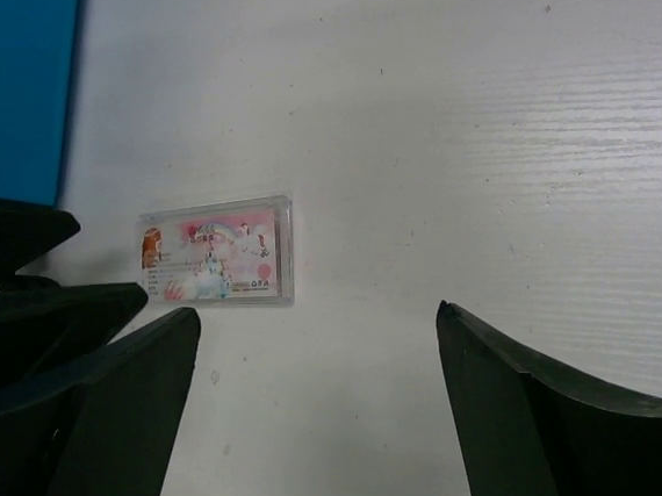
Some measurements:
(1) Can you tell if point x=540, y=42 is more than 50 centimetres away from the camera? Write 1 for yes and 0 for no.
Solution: 0
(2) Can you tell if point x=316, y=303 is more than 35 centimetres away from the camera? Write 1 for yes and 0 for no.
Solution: 0
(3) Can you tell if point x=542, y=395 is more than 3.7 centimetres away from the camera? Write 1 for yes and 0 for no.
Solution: 1
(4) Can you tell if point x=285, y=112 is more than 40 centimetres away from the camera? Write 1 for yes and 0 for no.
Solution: 0
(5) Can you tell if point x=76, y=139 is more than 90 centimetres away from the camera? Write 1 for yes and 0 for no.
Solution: 0
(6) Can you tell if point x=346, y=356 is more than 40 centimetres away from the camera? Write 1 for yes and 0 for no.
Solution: 0
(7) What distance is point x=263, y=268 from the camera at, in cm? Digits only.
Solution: 26.7
